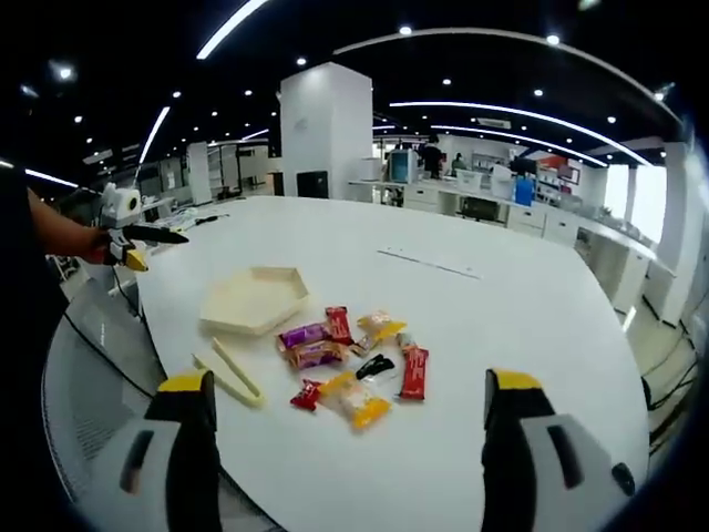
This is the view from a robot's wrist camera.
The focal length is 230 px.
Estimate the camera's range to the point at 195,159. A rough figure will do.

Roughly 482 centimeters.

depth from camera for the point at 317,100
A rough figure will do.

Roughly 254 centimeters.

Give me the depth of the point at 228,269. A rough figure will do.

Roughly 55 centimeters.

